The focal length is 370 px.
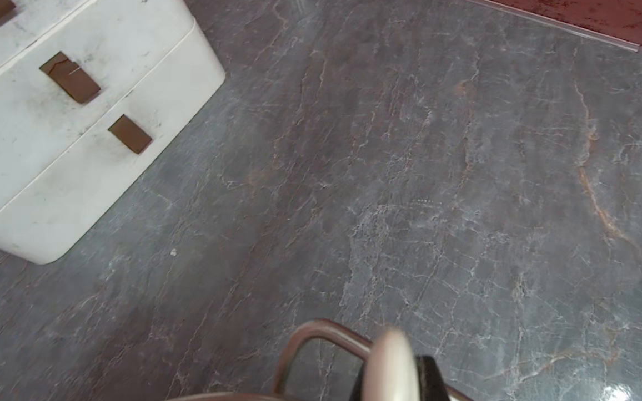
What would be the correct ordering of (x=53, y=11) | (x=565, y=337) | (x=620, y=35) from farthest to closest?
(x=620, y=35)
(x=53, y=11)
(x=565, y=337)

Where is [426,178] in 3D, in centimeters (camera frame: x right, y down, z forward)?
(11.0, -2.1, 37.1)

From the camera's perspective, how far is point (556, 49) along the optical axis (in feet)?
1.31

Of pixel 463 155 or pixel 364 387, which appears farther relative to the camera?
pixel 463 155

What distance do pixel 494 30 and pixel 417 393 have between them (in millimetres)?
477

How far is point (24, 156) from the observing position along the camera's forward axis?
1.202 ft

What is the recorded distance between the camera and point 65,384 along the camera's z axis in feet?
1.23

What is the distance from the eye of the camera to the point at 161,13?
397 mm

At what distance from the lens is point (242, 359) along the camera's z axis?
34.5cm

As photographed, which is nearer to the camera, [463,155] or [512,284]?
[512,284]

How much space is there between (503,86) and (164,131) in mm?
390

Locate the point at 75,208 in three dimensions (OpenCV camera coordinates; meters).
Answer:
(-0.228, 0.003, 0.421)

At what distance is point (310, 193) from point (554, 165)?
0.829ft

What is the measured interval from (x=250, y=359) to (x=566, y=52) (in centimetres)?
45.9

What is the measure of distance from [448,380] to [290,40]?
423mm

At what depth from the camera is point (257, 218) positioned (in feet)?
1.31

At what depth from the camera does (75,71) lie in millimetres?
357

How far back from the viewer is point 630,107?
34.4 cm

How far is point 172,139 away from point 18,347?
0.22 m

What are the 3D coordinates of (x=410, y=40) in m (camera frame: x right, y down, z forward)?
(0.118, -0.196, 0.461)

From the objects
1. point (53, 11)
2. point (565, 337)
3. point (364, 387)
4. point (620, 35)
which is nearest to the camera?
point (364, 387)

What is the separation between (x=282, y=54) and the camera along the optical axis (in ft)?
1.64
